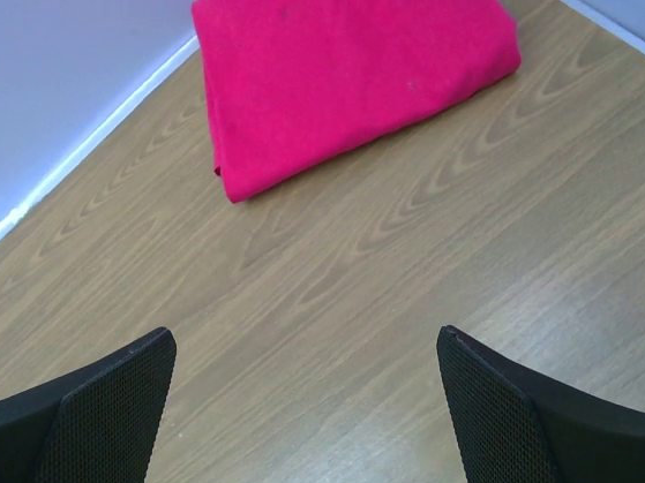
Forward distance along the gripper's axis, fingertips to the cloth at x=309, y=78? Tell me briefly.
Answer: Still 27.4cm.
